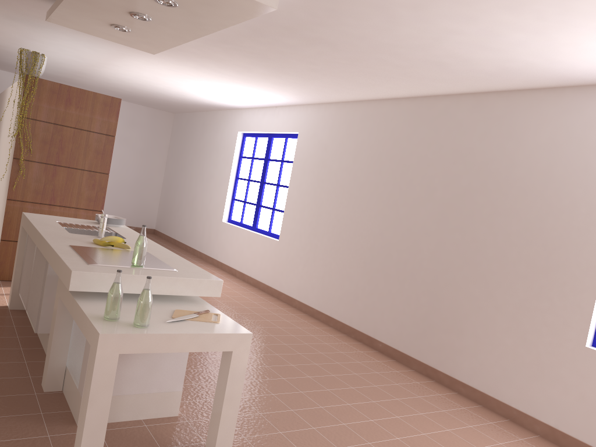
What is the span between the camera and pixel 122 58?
582 cm

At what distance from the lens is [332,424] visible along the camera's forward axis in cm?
321

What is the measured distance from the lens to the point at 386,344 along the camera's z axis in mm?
4963

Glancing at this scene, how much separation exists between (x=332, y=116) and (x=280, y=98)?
774 mm

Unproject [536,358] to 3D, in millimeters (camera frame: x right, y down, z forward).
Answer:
(1732, 977, 3742)

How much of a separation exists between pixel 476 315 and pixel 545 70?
1921 millimetres

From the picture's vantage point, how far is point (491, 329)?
4.07m

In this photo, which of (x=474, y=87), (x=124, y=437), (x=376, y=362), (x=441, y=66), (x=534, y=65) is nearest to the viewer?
(x=124, y=437)

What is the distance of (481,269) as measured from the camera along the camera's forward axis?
421cm

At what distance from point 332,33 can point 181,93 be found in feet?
15.0

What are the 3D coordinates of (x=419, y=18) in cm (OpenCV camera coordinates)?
(71, -119, 301)

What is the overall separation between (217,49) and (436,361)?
3.35 metres

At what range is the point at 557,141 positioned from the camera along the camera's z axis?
3809 mm

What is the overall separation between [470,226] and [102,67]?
505 cm

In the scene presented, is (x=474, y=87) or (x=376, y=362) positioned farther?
(x=376, y=362)

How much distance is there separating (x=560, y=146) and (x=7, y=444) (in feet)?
12.7

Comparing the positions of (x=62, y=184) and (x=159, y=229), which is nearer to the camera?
(x=62, y=184)

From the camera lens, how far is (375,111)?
5495 millimetres

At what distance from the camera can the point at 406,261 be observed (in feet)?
16.0

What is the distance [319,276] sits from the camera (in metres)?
5.94

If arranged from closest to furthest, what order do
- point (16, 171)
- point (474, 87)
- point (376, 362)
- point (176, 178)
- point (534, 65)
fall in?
point (534, 65), point (474, 87), point (376, 362), point (16, 171), point (176, 178)

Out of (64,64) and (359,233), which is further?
(64,64)

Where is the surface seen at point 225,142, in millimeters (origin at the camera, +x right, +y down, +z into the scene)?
(-1179, -1322, 8401)
